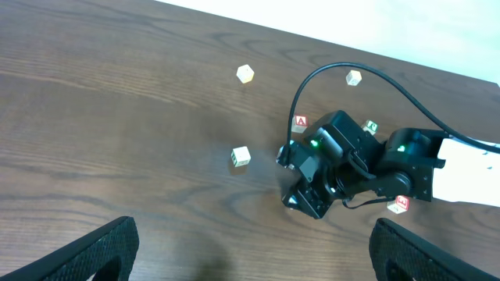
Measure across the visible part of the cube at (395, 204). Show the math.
Real size ≈ 4.4 cm
Edge pixels: (387, 204), (408, 204)
Size in the image = 408 - 387 = 21 px
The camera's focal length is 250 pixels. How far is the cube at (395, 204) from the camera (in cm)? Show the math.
Depth = focal length × real size / size in the image = 250 × 4.4 / 21 = 52.4 cm
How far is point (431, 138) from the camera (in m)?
0.303
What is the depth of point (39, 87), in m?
0.514
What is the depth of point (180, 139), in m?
0.534
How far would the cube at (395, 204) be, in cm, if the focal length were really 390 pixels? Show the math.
Depth = focal length × real size / size in the image = 390 × 4.4 / 21 = 81.7 cm
